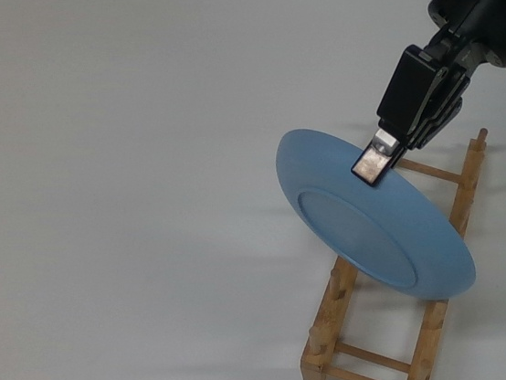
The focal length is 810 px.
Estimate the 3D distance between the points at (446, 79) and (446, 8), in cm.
4.8
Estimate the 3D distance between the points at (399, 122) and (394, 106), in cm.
1.2
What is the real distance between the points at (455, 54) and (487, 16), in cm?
3.4
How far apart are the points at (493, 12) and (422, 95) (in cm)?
7.8
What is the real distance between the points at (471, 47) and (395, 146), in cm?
8.8
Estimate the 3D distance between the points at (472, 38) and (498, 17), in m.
0.022
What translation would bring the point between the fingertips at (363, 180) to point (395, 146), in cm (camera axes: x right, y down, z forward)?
2.3, -2.4, -0.9
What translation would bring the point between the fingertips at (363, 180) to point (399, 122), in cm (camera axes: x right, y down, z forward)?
2.5, -4.0, -3.0
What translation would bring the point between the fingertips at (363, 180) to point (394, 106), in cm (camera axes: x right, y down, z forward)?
2.2, -5.1, -2.7
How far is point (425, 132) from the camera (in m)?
0.608
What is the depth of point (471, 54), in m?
0.580
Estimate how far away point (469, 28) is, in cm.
55.1
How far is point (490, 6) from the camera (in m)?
0.551
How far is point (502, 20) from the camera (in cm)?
55.4
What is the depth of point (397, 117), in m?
0.553
